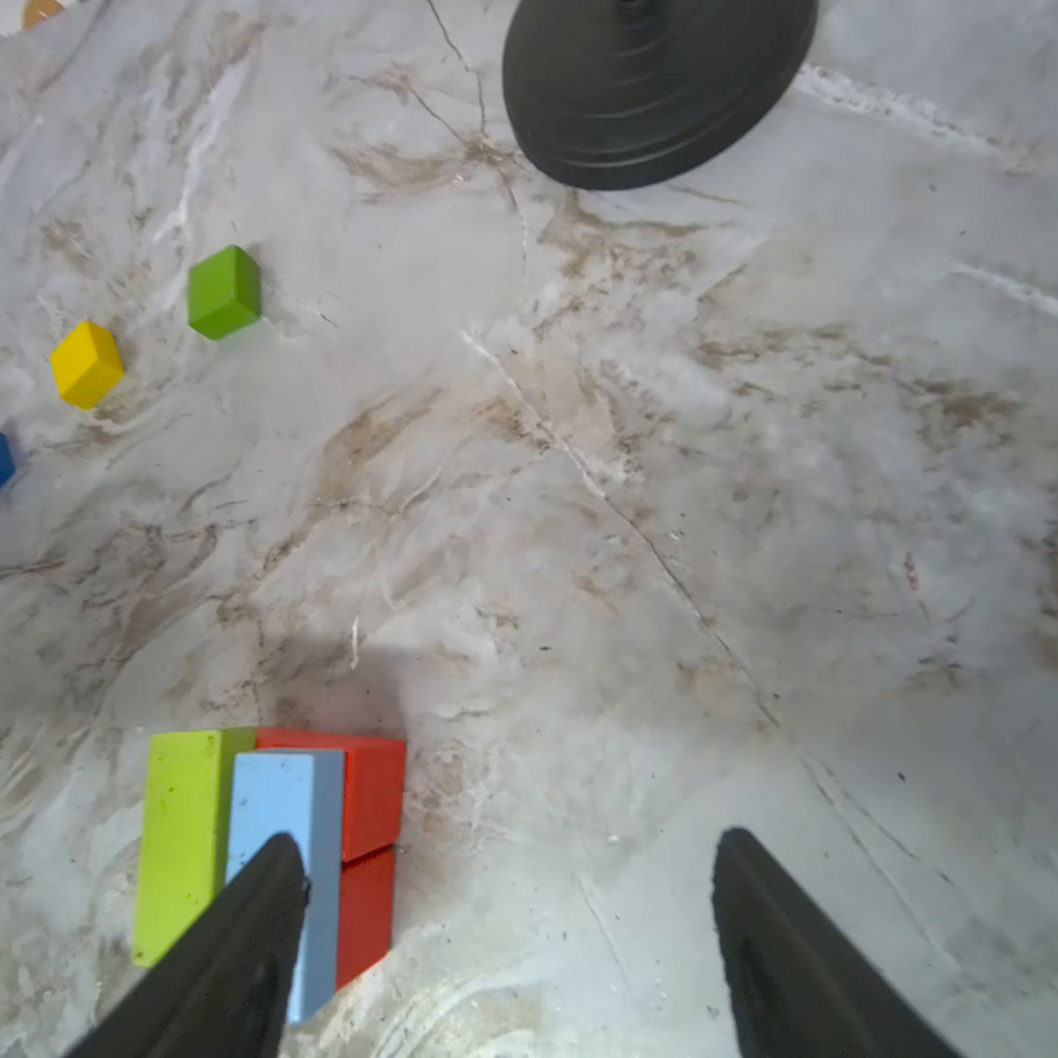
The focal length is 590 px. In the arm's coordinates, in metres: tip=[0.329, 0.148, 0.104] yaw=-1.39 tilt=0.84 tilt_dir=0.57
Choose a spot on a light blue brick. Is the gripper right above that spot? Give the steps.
Light blue brick: pixel (285, 780)
Where the gripper would land: (622, 796)
Offset right in the picture ≈ -0.083 m
Offset up in the picture ≈ 0.006 m
Picture right, in the arm's axes = (cos(yaw), sin(yaw)) = (cos(-1.39), sin(-1.39)) = (0.180, -0.984)
Picture up, in the arm's axes = (-sin(yaw), cos(yaw)) = (0.984, 0.180)
Move = offset right * picture right + offset up * picture up = -0.083 * (0.180, -0.984) + 0.006 * (0.984, 0.180) = (-0.009, 0.083) m
Target = tip + move = (0.329, 0.148) + (-0.009, 0.083) = (0.320, 0.231) m
Distance to move = sqrt((-0.009)^2 + 0.083^2) = 0.083 m
Lined up (within 0.02 m)? 0.083 >= 0.02, so no
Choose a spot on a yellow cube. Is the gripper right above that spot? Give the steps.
Yellow cube: pixel (85, 358)
Where the gripper would land: (622, 796)
Offset right in the picture ≈ -0.254 m
Offset up in the picture ≈ 0.184 m
Picture right, in the arm's axes = (cos(yaw), sin(yaw)) = (cos(-1.39), sin(-1.39)) = (0.180, -0.984)
Picture up, in the arm's axes = (-sin(yaw), cos(yaw)) = (0.984, 0.180)
Move = offset right * picture right + offset up * picture up = -0.254 * (0.180, -0.984) + 0.184 * (0.984, 0.180) = (0.135, 0.283) m
Target = tip + move = (0.329, 0.148) + (0.135, 0.283) = (0.464, 0.431) m
Distance to move = sqrt(0.135^2 + 0.283^2) = 0.314 m
Lined up (within 0.02 m)? 0.314 >= 0.02, so no
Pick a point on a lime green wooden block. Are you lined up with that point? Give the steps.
Lime green wooden block: pixel (190, 758)
Where the gripper would land: (622, 796)
Offset right in the picture ≈ -0.121 m
Offset up in the picture ≈ 0.011 m
Picture right, in the arm's axes = (cos(yaw), sin(yaw)) = (cos(-1.39), sin(-1.39)) = (0.180, -0.984)
Picture up, in the arm's axes = (-sin(yaw), cos(yaw)) = (0.984, 0.180)
Move = offset right * picture right + offset up * picture up = -0.121 * (0.180, -0.984) + 0.011 * (0.984, 0.180) = (-0.011, 0.121) m
Target = tip + move = (0.329, 0.148) + (-0.011, 0.121) = (0.318, 0.269) m
Distance to move = sqrt((-0.011)^2 + 0.121^2) = 0.121 m
Lined up (within 0.02 m)? 0.121 >= 0.02, so no
